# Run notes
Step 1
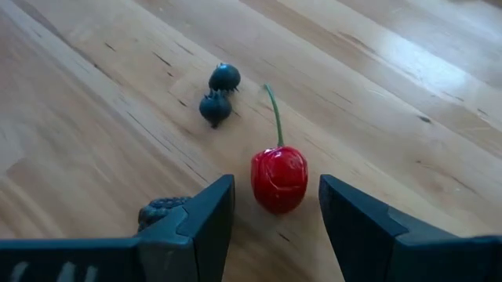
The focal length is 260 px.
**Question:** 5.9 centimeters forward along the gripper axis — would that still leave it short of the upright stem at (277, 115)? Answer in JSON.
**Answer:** {"result": false}

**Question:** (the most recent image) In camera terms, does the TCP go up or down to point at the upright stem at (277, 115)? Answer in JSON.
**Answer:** {"result": "up"}

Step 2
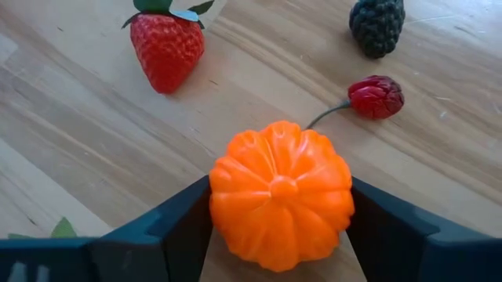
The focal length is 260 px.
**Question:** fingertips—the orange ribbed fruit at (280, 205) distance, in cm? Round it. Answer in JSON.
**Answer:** {"result_cm": 3}

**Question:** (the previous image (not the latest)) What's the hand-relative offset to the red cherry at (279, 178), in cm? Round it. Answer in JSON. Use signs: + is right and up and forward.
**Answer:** {"right_cm": 0, "up_cm": 1, "forward_cm": -1}

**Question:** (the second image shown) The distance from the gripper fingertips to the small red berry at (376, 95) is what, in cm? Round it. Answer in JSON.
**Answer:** {"result_cm": 5}

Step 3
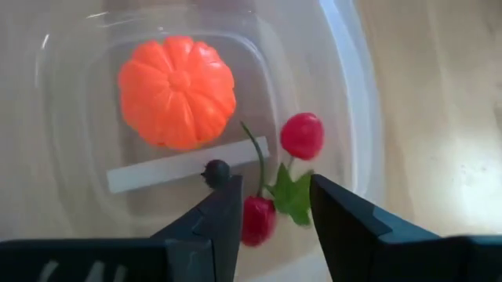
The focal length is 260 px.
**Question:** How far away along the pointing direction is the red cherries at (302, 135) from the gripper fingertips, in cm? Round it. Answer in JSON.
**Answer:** {"result_cm": 5}

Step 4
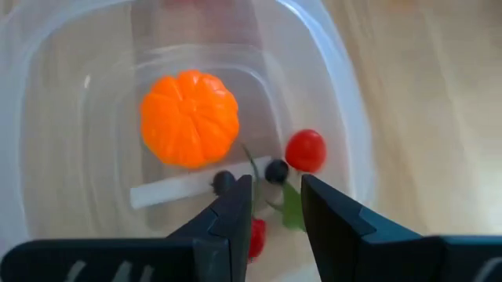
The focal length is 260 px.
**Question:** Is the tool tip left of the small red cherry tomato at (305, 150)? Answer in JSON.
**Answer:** {"result": true}

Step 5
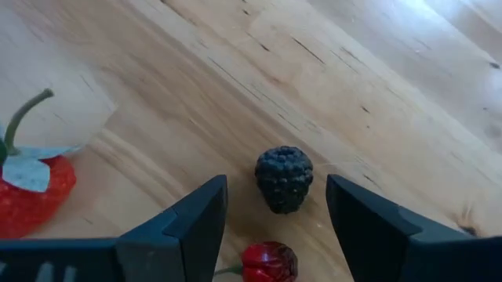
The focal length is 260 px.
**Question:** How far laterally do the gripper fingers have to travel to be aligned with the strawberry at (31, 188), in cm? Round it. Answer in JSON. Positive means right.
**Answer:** {"right_cm": -8}

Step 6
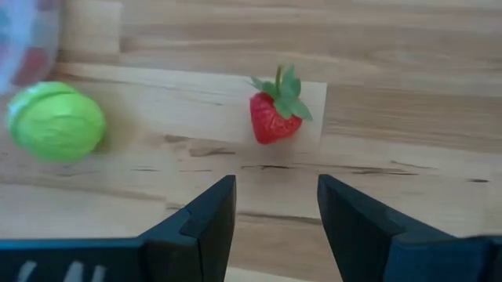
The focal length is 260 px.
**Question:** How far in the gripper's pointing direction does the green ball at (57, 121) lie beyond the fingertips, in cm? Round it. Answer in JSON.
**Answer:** {"result_cm": 5}

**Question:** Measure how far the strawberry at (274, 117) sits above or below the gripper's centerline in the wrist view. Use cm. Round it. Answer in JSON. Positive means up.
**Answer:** {"up_cm": 2}

